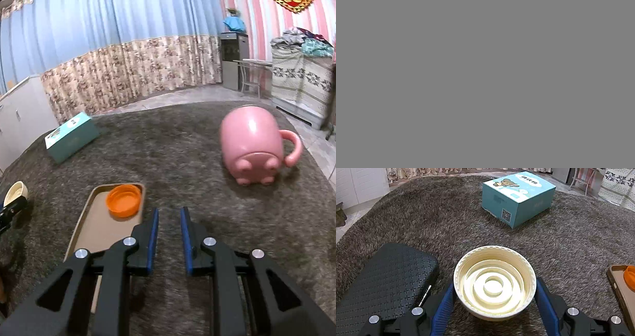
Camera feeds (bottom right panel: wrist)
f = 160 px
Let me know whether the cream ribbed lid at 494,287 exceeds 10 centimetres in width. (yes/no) No
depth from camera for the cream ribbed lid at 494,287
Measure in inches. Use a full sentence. In this image, the depth of the cream ribbed lid at 494,287 is roughly 4.3 inches.
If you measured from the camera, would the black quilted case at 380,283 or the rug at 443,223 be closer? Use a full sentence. Between the black quilted case at 380,283 and the rug at 443,223, the one closer to the camera is the black quilted case.
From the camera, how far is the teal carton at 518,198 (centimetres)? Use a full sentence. The teal carton at 518,198 appears at a camera distance of 19.8 centimetres.
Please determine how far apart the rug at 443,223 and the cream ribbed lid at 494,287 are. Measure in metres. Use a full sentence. The distance from the rug at 443,223 to the cream ribbed lid at 494,287 is 0.140 metres.
